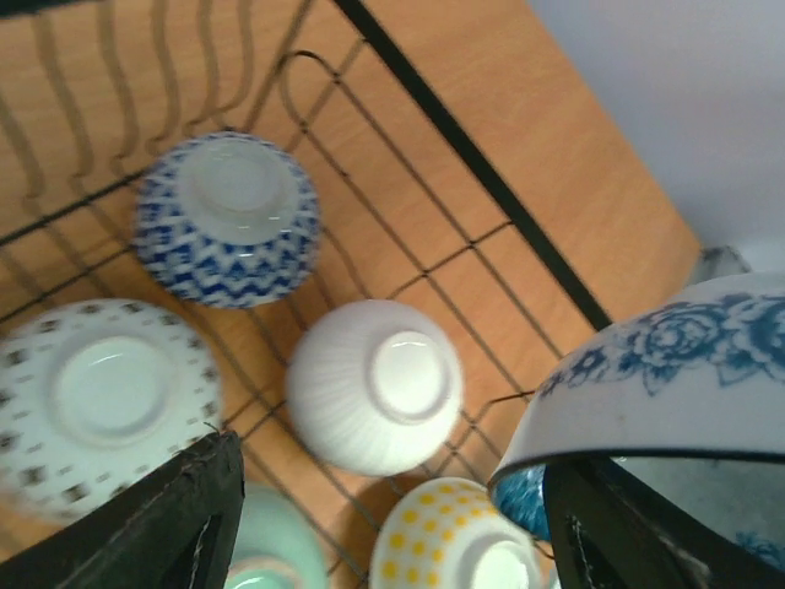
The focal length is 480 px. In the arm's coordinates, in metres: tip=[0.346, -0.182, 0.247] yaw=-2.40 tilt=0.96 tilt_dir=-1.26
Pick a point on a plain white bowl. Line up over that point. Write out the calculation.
Plain white bowl: pixel (374, 377)
Spot straight below the gripper: (191, 475)
Offset right in the picture ≈ 0.076 m
Offset up in the picture ≈ 0.053 m
Picture right, in the arm's axes = (cos(yaw), sin(yaw)) = (cos(-2.40), sin(-2.40)) = (-0.737, -0.675)
Picture up, in the arm's axes = (-sin(yaw), cos(yaw)) = (0.675, -0.737)
Move = offset right * picture right + offset up * picture up = 0.076 * (-0.737, -0.675) + 0.053 * (0.675, -0.737) = (-0.020, -0.090) m
Goal = tip + move = (0.346, -0.182) + (-0.020, -0.090) = (0.326, -0.272) m
Length of the move = sqrt((-0.020)^2 + (-0.090)^2) = 0.092 m
Lined up before the move (within 0.02 m)? 0.092 >= 0.02, so no
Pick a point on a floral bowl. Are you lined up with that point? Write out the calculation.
Floral bowl: pixel (675, 392)
Spot straight below the gripper: (191, 475)
Offset right in the picture ≈ 0.024 m
Offset up in the picture ≈ 0.009 m
Picture right, in the arm's axes = (cos(yaw), sin(yaw)) = (cos(-2.40), sin(-2.40)) = (-0.737, -0.675)
Picture up, in the arm's axes = (-sin(yaw), cos(yaw)) = (0.675, -0.737)
Move = offset right * picture right + offset up * picture up = 0.024 * (-0.737, -0.675) + 0.009 * (0.675, -0.737) = (-0.012, -0.023) m
Goal = tip + move = (0.346, -0.182) + (-0.012, -0.023) = (0.334, -0.205) m
Length of the move = sqrt((-0.012)^2 + (-0.023)^2) = 0.026 m
Lined up (within 0.02 m)? 0.026 >= 0.02, so no
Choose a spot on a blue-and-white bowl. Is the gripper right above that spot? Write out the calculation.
Blue-and-white bowl: pixel (227, 214)
Spot straight below the gripper: (191, 475)
Offset right in the picture ≈ -0.016 m (measured in the arm's xy plane; from this camera angle, the point appears right of the landing spot)
Offset up in the picture ≈ 0.131 m
Picture right, in the arm's axes = (cos(yaw), sin(yaw)) = (cos(-2.40), sin(-2.40)) = (-0.737, -0.675)
Picture up, in the arm's axes = (-sin(yaw), cos(yaw)) = (0.675, -0.737)
Move = offset right * picture right + offset up * picture up = -0.016 * (-0.737, -0.675) + 0.131 * (0.675, -0.737) = (0.100, -0.086) m
Goal = tip + move = (0.346, -0.182) + (0.100, -0.086) = (0.446, -0.268) m
Length of the move = sqrt(0.100^2 + (-0.086)^2) = 0.132 m
Lined up (within 0.02 m)? 0.132 >= 0.02, so no
